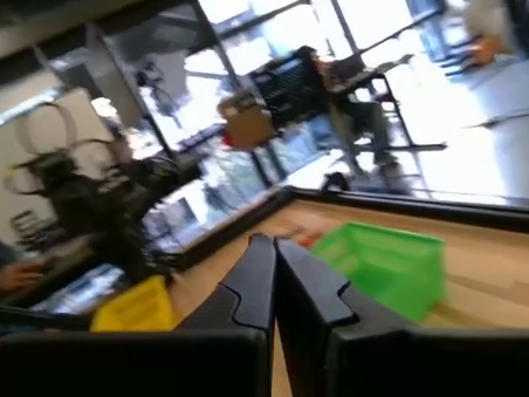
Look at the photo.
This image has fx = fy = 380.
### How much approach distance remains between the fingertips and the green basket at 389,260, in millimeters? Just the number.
280

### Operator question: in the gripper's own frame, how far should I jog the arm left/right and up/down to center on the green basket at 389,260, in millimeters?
157 right and 176 down

